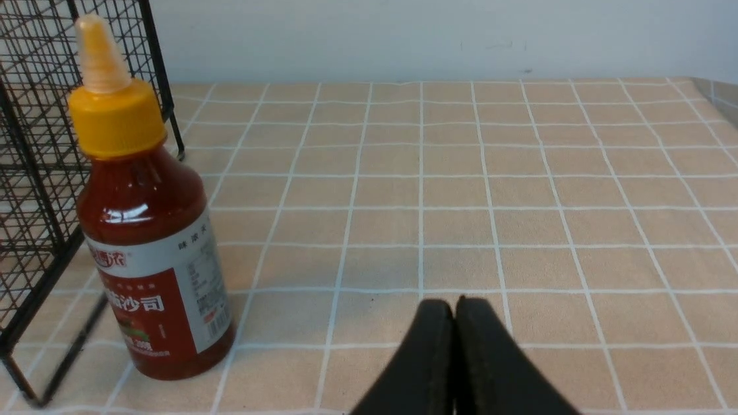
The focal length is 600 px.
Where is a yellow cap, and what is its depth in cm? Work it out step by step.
Position in the image: (115, 112)
Endpoints: (87, 15), (127, 155)
Size in the image = √((127 - 87)² + (155 - 15)²) = 146 px
Real size ≈ 5.5 cm
Distance from the camera = focal length × real size / size in the image = 600 × 5.5 / 146 = 22.6 cm
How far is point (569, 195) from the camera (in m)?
0.441
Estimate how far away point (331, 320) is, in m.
0.333
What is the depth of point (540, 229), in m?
0.409
